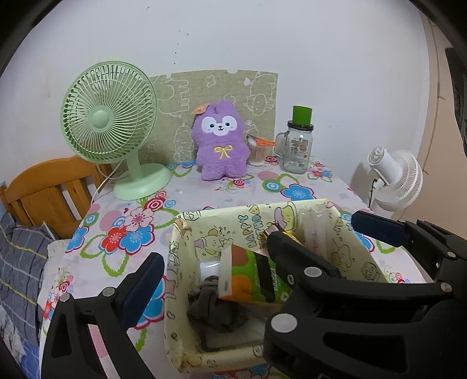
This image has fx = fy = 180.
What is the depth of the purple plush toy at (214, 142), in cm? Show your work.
Real span: about 11.9 cm
Edges: (198, 145), (244, 137)
Span in the image = sqrt((244 - 198)^2 + (145 - 137)^2) = 47 px
Distance from the camera = focal length * real span / span in the image = 180 * 11.9 / 47 = 45.6 cm
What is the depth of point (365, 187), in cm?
77.7
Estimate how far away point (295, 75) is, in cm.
43.6
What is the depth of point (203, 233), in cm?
20.7
